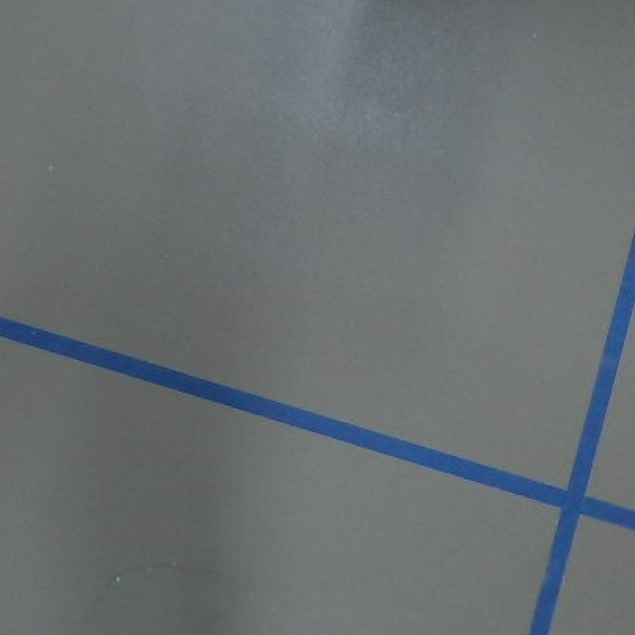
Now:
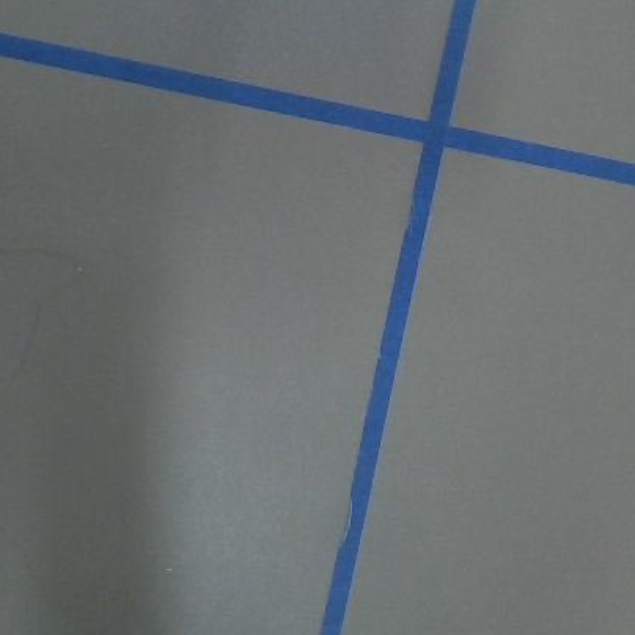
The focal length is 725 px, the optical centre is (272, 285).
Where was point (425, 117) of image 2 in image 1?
[563, 486]
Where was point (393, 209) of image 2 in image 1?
[532, 566]
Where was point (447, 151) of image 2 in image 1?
[582, 518]
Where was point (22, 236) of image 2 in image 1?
[203, 558]
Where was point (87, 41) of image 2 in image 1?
[280, 395]
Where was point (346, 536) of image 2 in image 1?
out of view
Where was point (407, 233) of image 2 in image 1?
[544, 589]
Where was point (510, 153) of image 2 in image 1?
out of view
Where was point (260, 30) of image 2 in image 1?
[427, 399]
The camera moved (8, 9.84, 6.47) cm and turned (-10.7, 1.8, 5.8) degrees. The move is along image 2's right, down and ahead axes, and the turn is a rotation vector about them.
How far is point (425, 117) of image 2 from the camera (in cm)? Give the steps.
In image 1: (563, 486)
Lens distortion: small
Corrected for the turn = (563, 486) rotated by (10.7, -1.8, -5.8) degrees = (540, 317)
Disparity in y = 317 - 117 = 200 px
Pixels from centre = 317 - 285 = 32 px
Depth = (focal length * move down - pixels from centre * move ahead) / disparity = (725 * 9.84 - 32 * 6.47) / 200 = (7134 - 207.04) / 200 = 6926.96 / 200 = 34.6 cm
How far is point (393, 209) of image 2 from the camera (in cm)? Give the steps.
In image 1: (532, 566)
Lens distortion: small
Corrected for the turn = (532, 566) rotated by (10.7, -1.8, -5.8) degrees = (513, 393)
Disparity in y = 393 - 209 = 184 px
Pixels from centre = 393 - 285 = 108 px
Depth = (focal length * move down - pixels from centre * move ahead) / disparity = (725 * 9.84 - 108 * 6.47) / 184 = (7134 - 698.76) / 184 = 6435.24 / 184 = 35.0 cm
